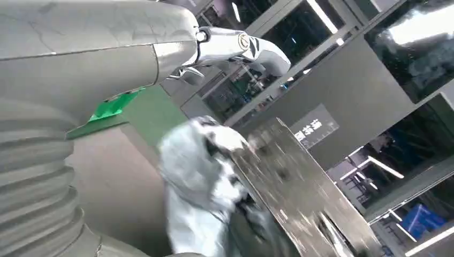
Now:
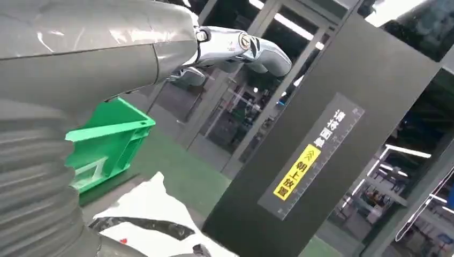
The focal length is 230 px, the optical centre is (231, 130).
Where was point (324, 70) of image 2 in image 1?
[316, 80]
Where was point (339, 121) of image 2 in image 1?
[314, 129]
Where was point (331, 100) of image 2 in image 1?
[314, 109]
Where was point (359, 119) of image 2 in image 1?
[332, 132]
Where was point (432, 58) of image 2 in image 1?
[413, 98]
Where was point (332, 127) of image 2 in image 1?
[307, 132]
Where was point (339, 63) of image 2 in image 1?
[331, 78]
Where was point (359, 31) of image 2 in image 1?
[359, 53]
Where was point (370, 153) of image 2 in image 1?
[331, 163]
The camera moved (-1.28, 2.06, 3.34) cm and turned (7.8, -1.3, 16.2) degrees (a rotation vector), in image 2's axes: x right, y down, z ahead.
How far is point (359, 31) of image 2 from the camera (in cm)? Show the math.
Same point in image 1: (359, 53)
Lens distortion: small
Corrected for the turn = (359, 53) rotated by (-7.8, 1.3, -16.2) degrees = (338, 54)
Disparity in y = 54 - 31 = 23 px
Pixels from centre = 54 - 130 = -76 px
Depth = (focal length × move down - pixels from centre × move ahead) / disparity = (230 × 2.06 - (-76) × 3.34) / 23 = (473.8 - (-253.84)) / 23 = 727.64 / 23 = 31.6 cm
